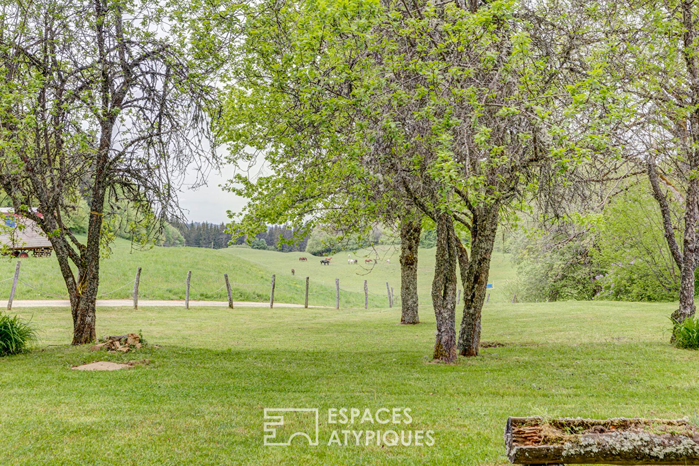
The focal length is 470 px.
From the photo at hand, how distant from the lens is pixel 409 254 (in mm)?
18375

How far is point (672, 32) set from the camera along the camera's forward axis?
10156mm

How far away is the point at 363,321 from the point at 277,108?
1155 cm

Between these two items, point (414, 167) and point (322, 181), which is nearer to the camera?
point (414, 167)

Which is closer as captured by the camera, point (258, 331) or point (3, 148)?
point (3, 148)

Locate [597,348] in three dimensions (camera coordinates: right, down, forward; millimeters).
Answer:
(6032, 2804, 11375)

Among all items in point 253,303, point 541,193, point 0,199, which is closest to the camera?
point 541,193

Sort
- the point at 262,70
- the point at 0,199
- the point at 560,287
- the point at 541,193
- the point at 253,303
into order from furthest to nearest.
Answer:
the point at 560,287
the point at 253,303
the point at 0,199
the point at 262,70
the point at 541,193

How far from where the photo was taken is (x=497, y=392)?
24.3 ft

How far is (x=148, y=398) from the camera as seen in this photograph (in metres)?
6.64

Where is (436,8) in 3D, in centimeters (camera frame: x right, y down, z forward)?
(143, -370, 772)

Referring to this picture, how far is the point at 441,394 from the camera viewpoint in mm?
7230

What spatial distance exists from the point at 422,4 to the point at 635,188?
19500mm

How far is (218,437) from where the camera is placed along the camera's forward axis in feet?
16.8

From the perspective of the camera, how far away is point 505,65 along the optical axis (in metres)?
6.77

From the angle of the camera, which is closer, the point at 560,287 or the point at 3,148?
the point at 3,148

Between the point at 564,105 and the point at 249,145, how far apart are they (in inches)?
249

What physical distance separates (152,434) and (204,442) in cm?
64

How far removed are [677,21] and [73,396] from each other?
41.4 feet

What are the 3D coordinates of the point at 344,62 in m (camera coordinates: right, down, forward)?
(-0.07, -2.78, 7.64)

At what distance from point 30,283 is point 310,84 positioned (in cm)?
2406

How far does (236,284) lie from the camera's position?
33.0 metres

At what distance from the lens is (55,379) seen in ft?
25.4
